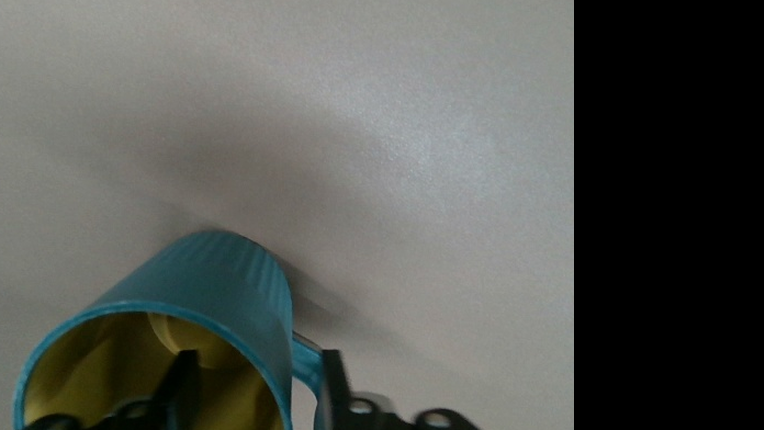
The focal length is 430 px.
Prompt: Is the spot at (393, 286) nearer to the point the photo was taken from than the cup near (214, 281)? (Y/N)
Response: N.

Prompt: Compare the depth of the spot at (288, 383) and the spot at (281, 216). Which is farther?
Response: The spot at (281, 216).

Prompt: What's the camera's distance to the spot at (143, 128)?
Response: About 19.6 cm.

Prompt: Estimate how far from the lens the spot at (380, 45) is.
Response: About 18.3 cm.

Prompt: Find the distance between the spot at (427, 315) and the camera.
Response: About 20.6 cm.

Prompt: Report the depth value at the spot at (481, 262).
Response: About 20.0 cm.

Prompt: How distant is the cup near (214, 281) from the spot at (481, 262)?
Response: About 12.9 cm.

